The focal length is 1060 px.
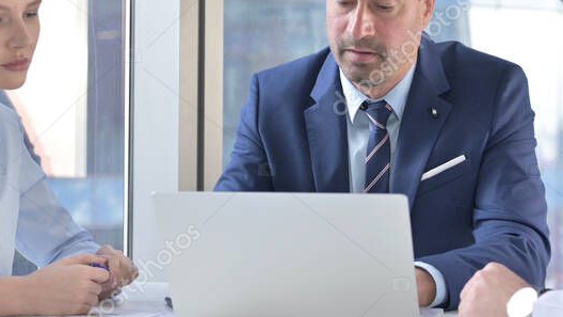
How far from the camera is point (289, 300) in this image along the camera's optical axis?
1.65 meters

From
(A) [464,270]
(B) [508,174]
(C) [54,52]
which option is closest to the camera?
(A) [464,270]

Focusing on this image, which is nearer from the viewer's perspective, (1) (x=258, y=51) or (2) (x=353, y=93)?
(2) (x=353, y=93)

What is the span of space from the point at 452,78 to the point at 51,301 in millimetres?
1099

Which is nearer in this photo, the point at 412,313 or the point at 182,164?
the point at 412,313

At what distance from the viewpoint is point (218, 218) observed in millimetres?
1598

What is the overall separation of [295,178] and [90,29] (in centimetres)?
100

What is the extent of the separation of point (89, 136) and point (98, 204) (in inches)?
8.2

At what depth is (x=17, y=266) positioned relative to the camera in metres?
3.07

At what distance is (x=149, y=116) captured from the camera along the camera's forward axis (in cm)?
320

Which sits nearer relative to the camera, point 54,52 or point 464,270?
point 464,270

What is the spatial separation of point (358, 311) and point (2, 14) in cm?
107

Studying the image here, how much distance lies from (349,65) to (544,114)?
1.04 meters

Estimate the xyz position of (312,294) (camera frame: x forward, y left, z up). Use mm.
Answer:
(1636, -49, -207)

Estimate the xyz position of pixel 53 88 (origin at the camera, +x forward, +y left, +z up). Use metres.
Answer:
(3.16, 0.67, 0.21)

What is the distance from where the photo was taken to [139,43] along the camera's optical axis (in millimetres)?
3173

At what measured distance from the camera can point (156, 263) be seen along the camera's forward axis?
323cm

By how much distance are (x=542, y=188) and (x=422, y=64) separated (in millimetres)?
408

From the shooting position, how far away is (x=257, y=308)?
1.66 meters

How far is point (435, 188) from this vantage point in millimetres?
2350

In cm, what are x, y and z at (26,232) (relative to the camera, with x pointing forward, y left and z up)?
(244, 57, -16)

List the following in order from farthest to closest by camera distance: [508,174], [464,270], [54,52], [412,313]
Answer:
[54,52] > [508,174] > [464,270] > [412,313]

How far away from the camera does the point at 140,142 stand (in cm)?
321
